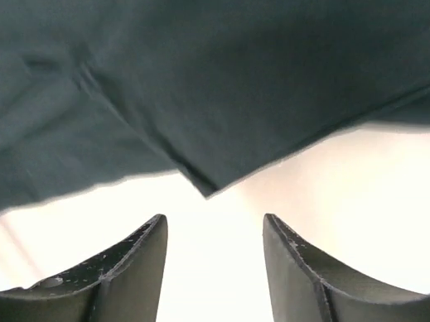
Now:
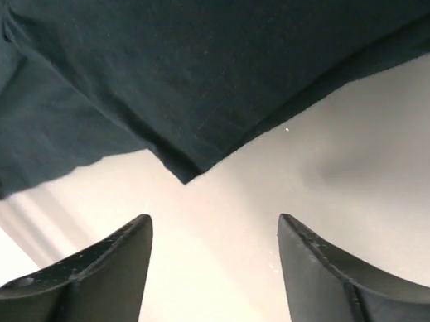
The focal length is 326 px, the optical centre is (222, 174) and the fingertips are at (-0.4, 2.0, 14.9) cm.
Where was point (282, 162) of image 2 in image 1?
[278, 187]
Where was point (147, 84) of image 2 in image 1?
[189, 126]
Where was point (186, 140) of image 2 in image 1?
[212, 166]
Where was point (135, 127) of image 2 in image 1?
[172, 154]
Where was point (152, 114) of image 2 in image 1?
[188, 147]
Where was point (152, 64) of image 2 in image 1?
[195, 113]
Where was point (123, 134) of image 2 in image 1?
[158, 159]
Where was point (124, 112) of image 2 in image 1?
[164, 144]
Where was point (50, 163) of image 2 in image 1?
[68, 180]
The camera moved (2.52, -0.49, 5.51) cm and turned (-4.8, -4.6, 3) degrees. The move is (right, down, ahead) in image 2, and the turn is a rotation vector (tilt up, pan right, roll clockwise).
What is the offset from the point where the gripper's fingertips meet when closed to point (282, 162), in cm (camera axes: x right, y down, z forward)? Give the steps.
Same point in image 1: (278, 187)
Lens distortion: small
Without the rotation = (278, 187) rotated by (4.8, 4.6, -3) degrees = (305, 156)
Shift in x = 305 - 282 = 23 px
Pixels from centre = 305 - 222 = 83 px
Depth = (focal length * move right - pixels from centre * move ahead) / shift = (326 * 2.52 - 83 * 5.51) / 23 = (821.52 - 457.33) / 23 = 364.19 / 23 = 15.8 cm
Right of the camera = (x - centre x) * depth / focal length = (282 - 222) * 15.8 / 326 = 2.9 cm
Down from the camera = (y - centre y) * depth / focal length = (162 - 174) * 15.8 / 326 = -0.6 cm
From the fingertips = (right, down, depth) - fingertips = (2.9, -0.6, 15.8) - (-0.4, 2.0, 14.9) = (3.3, -2.6, 0.9) cm
Would the fingertips close on that exact spot? no
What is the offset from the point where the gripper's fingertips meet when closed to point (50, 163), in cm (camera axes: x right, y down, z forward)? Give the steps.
Same point in image 1: (68, 180)
Lens distortion: small
Without the rotation = (68, 180) rotated by (4.8, 4.6, -3) degrees = (99, 160)
Shift in x = 99 - 50 = 49 px
Pixels from centre = 99 - 222 = -123 px
Depth = (focal length * move right - pixels from centre * move ahead) / shift = (326 * 2.52 - (-123) * 5.51) / 49 = (821.52 - (-677.73)) / 49 = 1499.25 / 49 = 30.6 cm
Right of the camera ~ -16.3 cm
Down from the camera ~ -1.1 cm
From the fingertips = (right, down, depth) - fingertips = (-16.3, -1.1, 30.6) - (-0.4, 2.0, 14.9) = (-15.9, -3.1, 15.7) cm
Would the fingertips close on that exact spot? no
